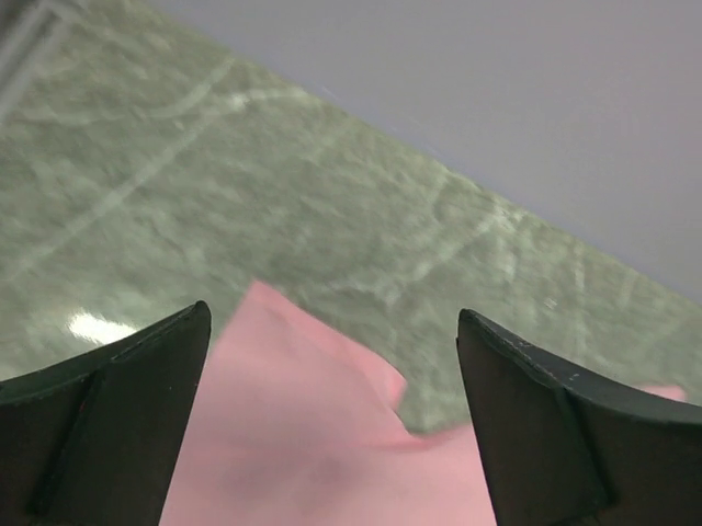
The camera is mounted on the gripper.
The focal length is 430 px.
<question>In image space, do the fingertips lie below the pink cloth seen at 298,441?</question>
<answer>No.</answer>
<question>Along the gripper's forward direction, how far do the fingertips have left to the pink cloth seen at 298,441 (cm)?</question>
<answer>Approx. 2.2 cm.</answer>
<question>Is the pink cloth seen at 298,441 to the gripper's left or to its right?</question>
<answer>The answer is left.</answer>
